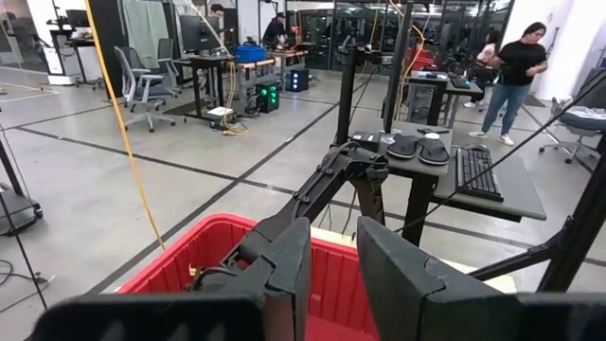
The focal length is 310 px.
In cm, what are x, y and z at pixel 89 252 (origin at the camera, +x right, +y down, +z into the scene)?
(-150.2, 54.5, 211.0)

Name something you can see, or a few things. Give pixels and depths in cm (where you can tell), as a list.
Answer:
- person (516,70)
- bin (330,275): 64.6 cm
- desk (519,189): 122.5 cm

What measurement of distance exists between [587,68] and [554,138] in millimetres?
1383

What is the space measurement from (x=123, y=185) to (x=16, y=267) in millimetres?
1100

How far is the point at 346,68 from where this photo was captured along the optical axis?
1.185m

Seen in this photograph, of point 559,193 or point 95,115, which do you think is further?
point 95,115

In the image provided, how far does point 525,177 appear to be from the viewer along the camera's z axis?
1.333m

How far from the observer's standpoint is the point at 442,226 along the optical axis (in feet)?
8.723

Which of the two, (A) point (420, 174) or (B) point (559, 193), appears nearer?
(A) point (420, 174)

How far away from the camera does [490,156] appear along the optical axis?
1.470 meters

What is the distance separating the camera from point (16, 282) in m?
1.855

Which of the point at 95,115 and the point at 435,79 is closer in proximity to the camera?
the point at 435,79

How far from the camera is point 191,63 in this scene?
4.635 meters

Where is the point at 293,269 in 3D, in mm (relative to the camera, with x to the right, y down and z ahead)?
(-3, 21, 67)

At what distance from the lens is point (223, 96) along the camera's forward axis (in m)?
5.110

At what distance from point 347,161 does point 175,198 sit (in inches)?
101.15

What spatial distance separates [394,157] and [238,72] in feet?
14.609

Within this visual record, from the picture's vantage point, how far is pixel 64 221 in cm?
240.0
